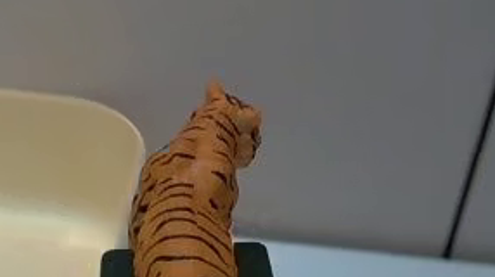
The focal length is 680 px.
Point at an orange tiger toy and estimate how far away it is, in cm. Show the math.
Location: (196, 213)
Edge pixels: (129, 244), (235, 251)
Span in the image = √((235 − 129)² + (251 − 244)²) = 106 px
Actual span ≈ 2.5 cm
Depth = focal length × actual span ÷ span in the image = 680 × 2.5 ÷ 106 = 16.0 cm
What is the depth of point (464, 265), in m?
0.379
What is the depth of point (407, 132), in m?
0.352
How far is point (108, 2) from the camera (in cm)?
34.0
